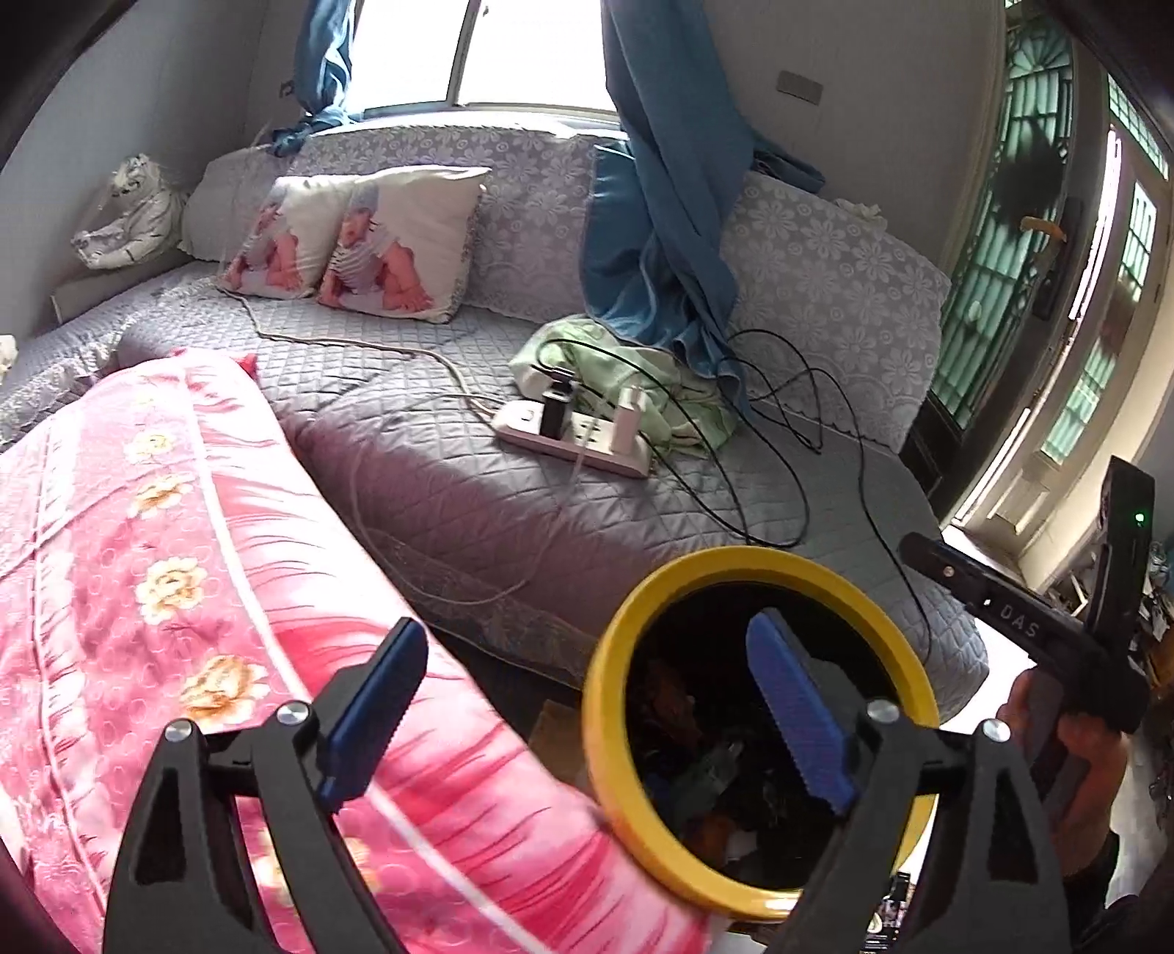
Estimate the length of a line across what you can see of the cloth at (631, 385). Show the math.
True span: about 36.1 cm
Opposite edges: (525, 344), (735, 426)
Span in pixels = sqrt((735 - 525)^2 + (426 - 344)^2) = 225 px
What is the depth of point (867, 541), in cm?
55.3
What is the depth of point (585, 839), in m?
0.165
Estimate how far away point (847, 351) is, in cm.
79.0
